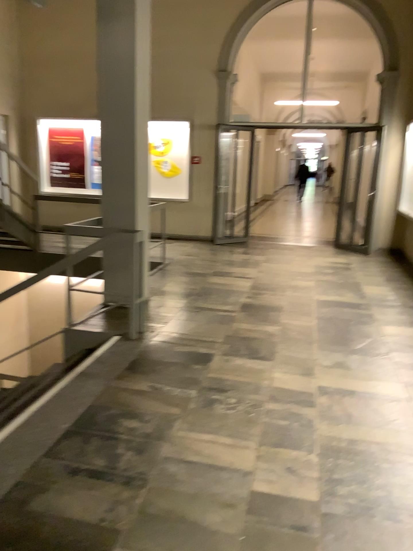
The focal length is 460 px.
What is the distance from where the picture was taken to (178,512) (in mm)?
1941

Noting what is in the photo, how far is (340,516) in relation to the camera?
195 cm

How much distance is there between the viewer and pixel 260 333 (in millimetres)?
4055

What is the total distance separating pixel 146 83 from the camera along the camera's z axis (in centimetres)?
434

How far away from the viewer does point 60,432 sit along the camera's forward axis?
247cm

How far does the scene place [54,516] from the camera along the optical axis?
1.90 metres

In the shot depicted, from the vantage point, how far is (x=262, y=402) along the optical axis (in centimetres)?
287

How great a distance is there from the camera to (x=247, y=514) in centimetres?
195

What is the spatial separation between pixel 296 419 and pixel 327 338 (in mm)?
1430

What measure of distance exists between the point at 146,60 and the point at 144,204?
4.38 ft

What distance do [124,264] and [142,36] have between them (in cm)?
209

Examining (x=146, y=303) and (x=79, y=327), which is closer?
(x=79, y=327)

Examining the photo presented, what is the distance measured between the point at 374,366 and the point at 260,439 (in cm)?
140

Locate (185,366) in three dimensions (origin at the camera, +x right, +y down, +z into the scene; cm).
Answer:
(-16, 68, 336)

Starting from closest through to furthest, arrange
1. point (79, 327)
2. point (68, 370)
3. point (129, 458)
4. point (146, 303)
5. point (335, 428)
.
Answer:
point (129, 458), point (335, 428), point (68, 370), point (79, 327), point (146, 303)

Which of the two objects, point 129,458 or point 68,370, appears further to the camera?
point 68,370

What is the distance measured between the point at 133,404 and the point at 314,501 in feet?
3.98

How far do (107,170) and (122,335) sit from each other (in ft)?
5.36

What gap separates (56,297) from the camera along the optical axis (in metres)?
4.01

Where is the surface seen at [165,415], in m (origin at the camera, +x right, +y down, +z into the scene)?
(-0.25, 0.83, 2.68)

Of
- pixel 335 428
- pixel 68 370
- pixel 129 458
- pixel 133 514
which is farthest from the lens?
pixel 68 370

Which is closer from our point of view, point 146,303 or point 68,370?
point 68,370

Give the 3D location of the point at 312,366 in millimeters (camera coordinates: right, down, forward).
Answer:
(785, 691, 3434)
